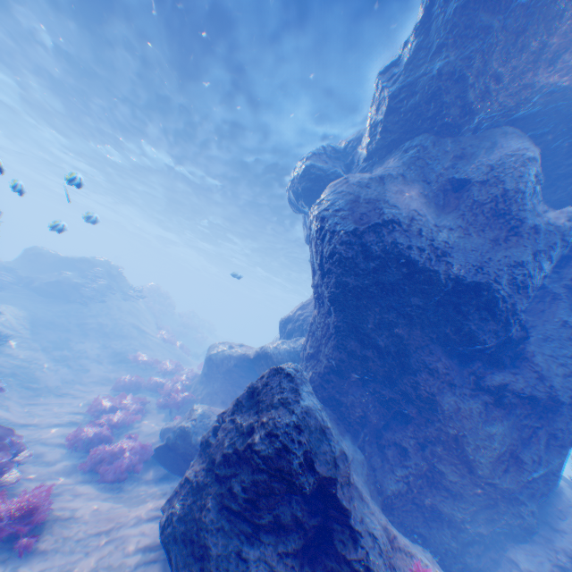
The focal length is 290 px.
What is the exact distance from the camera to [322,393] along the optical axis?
7801 mm

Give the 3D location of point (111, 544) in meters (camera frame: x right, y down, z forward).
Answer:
(-3.20, 4.74, 5.24)

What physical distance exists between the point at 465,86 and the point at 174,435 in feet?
37.1

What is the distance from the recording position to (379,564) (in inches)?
161

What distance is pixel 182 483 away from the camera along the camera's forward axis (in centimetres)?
547

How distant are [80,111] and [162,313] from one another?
60.7 ft

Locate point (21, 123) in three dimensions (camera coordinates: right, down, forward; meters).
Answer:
(-22.66, -13.87, 24.45)

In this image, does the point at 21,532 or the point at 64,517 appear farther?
the point at 64,517

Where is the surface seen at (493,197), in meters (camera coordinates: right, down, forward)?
(4.58, -1.94, 6.31)

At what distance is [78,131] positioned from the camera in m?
21.6

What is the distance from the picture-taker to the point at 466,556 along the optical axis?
653cm

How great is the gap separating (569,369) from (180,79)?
1652cm

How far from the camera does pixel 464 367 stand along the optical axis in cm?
652

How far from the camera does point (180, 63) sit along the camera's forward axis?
38.2 ft

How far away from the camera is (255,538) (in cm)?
421

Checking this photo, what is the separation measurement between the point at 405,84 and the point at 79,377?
17557 mm

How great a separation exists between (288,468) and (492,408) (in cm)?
467

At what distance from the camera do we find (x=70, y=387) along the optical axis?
13.0 meters

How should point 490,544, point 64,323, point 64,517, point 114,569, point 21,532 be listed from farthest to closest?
point 64,323 → point 490,544 → point 64,517 → point 21,532 → point 114,569

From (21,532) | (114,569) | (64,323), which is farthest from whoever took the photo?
(64,323)

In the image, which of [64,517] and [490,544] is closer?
[64,517]

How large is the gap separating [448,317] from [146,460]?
952 cm

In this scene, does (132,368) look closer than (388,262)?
No
